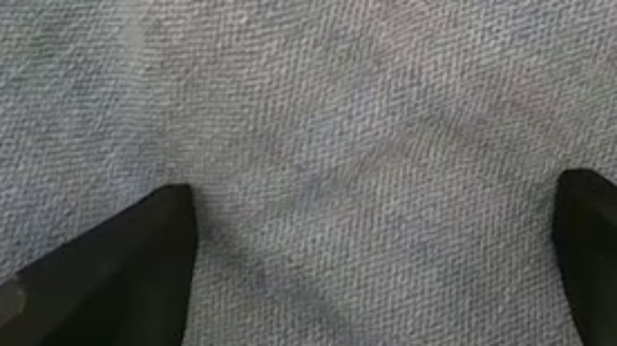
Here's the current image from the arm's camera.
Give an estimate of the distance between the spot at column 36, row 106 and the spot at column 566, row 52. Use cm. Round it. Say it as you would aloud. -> eight centimetres
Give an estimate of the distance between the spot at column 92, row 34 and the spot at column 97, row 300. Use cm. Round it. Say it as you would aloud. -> five centimetres
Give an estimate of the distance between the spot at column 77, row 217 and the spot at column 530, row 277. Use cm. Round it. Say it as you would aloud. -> seven centimetres
